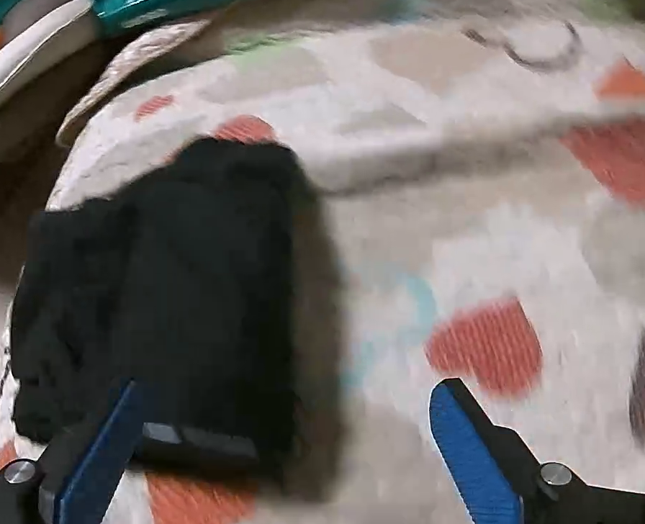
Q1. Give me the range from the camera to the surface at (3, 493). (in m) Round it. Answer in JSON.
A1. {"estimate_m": 0.06}

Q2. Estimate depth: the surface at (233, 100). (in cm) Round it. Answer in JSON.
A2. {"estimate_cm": 38}

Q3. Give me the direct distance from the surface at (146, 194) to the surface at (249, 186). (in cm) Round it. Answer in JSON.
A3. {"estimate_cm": 7}

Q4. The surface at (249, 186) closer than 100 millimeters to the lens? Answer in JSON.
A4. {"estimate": false}

